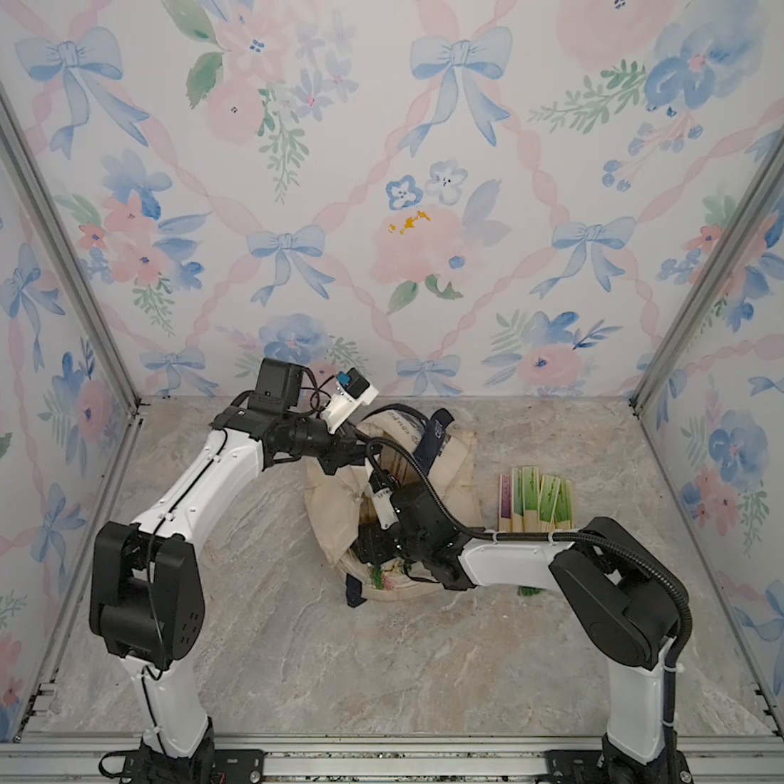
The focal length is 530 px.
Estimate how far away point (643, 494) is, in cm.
107.5
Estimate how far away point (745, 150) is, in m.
0.854
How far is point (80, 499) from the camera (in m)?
1.070
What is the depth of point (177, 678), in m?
0.541
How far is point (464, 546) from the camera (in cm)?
72.4
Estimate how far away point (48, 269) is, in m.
0.961
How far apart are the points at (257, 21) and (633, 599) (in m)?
0.876
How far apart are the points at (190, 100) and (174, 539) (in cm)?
69.1
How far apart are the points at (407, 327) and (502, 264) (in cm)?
22.4
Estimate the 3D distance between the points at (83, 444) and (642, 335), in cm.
118.9
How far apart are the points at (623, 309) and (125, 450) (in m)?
1.101
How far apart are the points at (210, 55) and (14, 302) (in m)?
0.481
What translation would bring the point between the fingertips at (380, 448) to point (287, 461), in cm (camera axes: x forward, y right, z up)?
-4.9, -14.0, -2.0
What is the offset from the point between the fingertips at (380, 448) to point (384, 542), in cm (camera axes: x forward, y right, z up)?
2.7, 0.7, -15.3
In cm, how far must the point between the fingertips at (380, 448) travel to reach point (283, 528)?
30.0
